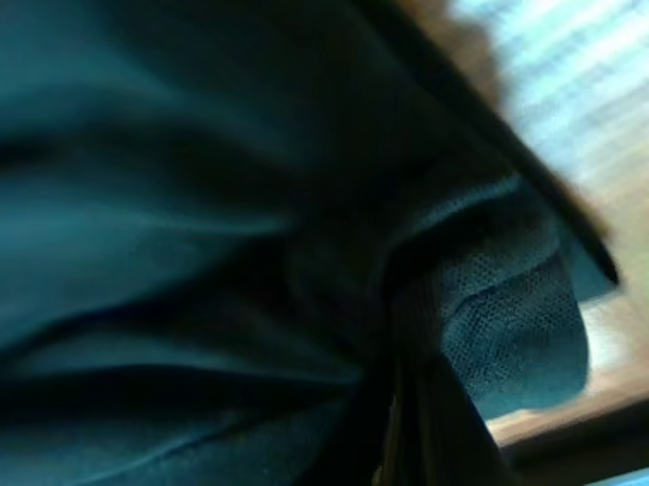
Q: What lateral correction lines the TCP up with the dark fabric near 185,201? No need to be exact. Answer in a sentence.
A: The arm's lateral step to align the jaws with the dark fabric near 185,201 is 5 centimeters to the left.
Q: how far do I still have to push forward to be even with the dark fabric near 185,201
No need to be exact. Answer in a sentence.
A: Counting only the direction the gripper points, the dark fabric near 185,201 is ahead of the jaw tips by 4 centimeters.
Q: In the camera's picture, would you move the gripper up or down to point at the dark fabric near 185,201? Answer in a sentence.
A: In the wrist camera frame, the gripper points at the dark fabric near 185,201 by going up.
